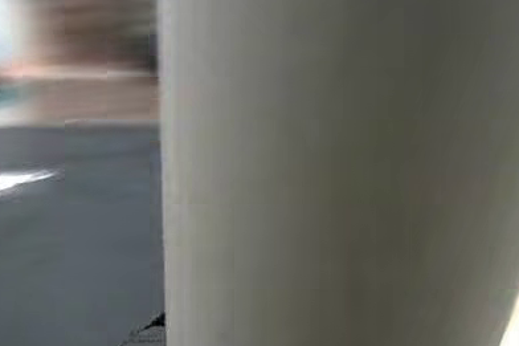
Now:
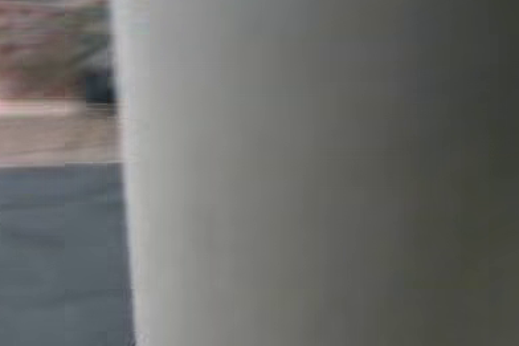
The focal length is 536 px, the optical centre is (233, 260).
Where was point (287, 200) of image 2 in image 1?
out of view
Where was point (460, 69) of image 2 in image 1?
out of view
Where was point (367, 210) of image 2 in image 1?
out of view
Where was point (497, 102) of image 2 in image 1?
out of view
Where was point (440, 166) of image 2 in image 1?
out of view
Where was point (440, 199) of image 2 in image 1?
out of view
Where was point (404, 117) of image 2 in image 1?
out of view
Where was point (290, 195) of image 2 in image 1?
out of view
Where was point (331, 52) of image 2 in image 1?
out of view
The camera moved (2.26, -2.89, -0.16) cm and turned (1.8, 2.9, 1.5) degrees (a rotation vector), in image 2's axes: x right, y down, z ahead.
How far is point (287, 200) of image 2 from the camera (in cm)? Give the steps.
In image 1: out of view, so can't triangulate
Depth ≈ 4.4 cm
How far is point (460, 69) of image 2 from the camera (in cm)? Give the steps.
In image 1: out of view, so can't triangulate
Depth ≈ 3.9 cm
